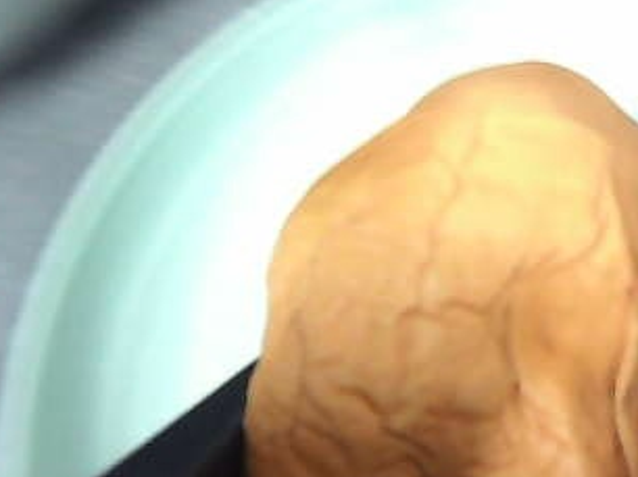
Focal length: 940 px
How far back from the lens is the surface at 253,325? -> 21.8 cm, roughly.
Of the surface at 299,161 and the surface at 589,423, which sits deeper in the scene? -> The surface at 299,161, it's more distant.
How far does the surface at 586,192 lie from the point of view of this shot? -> It's 9.5 cm away.
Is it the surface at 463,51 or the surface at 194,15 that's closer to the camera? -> The surface at 463,51 is closer to the camera.
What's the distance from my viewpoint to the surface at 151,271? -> The camera is 22.4 cm from the surface at 151,271.
